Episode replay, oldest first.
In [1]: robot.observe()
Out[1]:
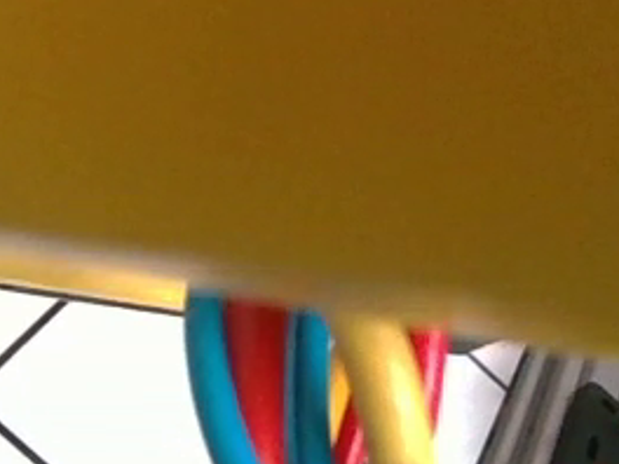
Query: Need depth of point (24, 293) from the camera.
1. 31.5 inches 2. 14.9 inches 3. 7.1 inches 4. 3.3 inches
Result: 2
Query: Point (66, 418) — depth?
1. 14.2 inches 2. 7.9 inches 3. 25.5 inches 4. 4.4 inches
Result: 1
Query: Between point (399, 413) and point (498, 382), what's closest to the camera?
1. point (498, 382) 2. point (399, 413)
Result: 2
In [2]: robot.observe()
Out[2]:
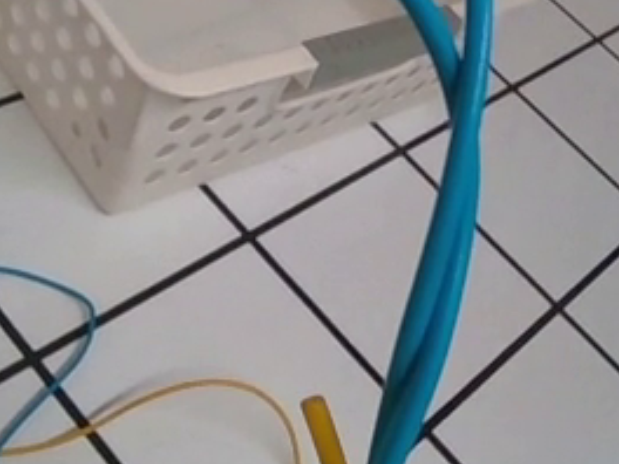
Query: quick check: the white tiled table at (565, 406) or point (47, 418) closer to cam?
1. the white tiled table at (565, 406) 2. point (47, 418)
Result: 2
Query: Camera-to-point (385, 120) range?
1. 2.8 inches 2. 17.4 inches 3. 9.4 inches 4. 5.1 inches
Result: 2
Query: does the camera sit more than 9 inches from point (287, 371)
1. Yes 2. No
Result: 1
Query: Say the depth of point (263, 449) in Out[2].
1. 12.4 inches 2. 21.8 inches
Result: 1
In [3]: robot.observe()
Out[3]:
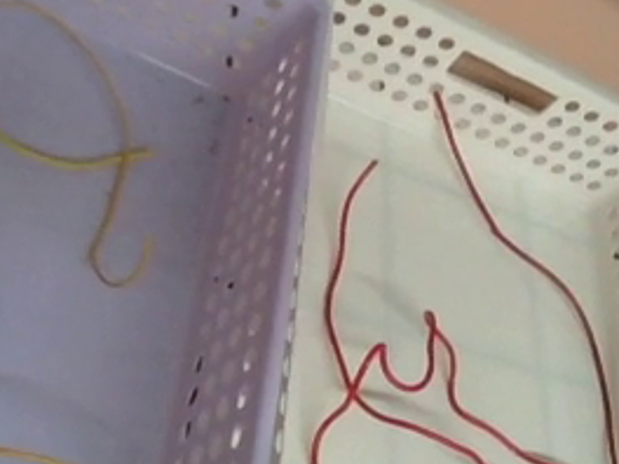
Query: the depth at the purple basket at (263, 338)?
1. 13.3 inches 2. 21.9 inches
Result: 1
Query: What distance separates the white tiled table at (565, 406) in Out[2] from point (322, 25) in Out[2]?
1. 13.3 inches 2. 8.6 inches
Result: 2
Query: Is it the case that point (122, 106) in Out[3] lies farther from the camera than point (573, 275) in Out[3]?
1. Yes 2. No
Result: 2
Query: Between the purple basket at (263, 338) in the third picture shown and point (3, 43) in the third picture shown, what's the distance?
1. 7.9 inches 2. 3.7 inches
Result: 1
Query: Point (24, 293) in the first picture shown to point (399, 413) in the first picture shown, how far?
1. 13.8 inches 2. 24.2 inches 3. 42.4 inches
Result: 1
